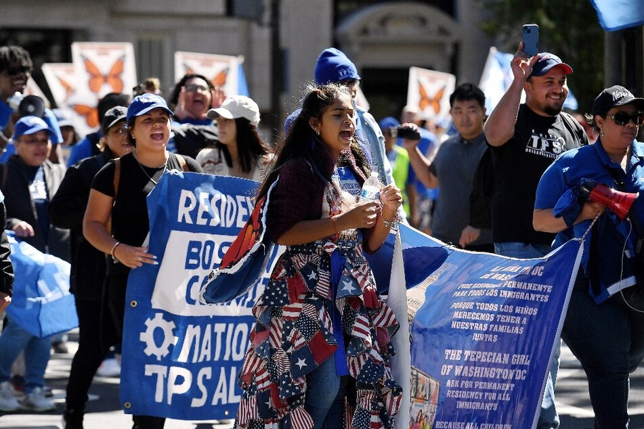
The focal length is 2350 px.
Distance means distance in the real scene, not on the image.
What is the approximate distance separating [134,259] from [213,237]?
2.23ft

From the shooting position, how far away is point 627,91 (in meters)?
10.5

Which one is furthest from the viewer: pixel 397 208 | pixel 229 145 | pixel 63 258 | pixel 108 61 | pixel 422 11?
pixel 422 11

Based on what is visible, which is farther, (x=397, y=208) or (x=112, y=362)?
(x=112, y=362)

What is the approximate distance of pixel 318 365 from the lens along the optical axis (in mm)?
9156

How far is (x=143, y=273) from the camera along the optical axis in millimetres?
11867

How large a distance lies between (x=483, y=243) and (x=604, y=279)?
186 inches

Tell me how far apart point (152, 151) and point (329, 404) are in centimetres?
302

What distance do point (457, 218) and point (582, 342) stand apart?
5.50 metres

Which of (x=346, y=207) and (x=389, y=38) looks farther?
(x=389, y=38)

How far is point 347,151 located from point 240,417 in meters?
1.25

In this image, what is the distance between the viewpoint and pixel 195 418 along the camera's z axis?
475 inches

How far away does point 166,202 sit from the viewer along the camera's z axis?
11.9 metres

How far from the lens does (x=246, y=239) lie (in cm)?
948

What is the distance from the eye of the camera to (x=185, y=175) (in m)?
12.0

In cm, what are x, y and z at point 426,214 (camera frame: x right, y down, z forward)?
(146, 0, 3266)

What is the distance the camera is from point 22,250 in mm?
14953

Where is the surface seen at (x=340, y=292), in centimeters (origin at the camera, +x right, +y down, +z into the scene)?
(7, 30, 917)

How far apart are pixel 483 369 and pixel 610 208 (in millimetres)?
896

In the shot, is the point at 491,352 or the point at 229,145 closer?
the point at 491,352

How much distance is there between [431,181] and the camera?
1694cm

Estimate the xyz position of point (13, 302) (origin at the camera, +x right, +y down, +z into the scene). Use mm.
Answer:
(-1940, 551, 14789)

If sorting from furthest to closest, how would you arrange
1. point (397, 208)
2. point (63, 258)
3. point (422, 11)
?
1. point (422, 11)
2. point (63, 258)
3. point (397, 208)
